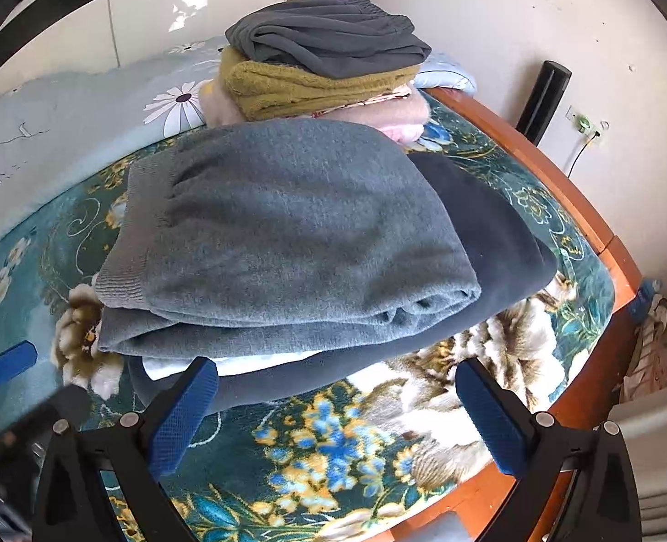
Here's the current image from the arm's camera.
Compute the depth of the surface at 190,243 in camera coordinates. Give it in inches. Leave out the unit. 5.7
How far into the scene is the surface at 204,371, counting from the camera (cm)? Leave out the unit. 9.6
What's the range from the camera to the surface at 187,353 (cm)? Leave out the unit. 15.1
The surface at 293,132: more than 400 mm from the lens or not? no
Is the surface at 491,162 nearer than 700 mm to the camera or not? yes
